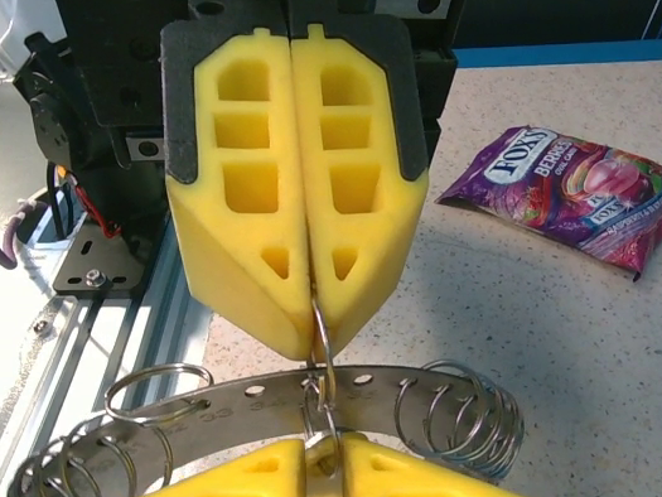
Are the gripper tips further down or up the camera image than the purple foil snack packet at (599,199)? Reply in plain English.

In the camera image, the gripper tips appear further down.

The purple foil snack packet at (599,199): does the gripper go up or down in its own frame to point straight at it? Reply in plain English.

Shift down.

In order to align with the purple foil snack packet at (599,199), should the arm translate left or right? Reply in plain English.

Right, that's it.

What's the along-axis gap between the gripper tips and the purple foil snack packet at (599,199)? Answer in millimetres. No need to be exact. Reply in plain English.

About 284 mm along the axis.

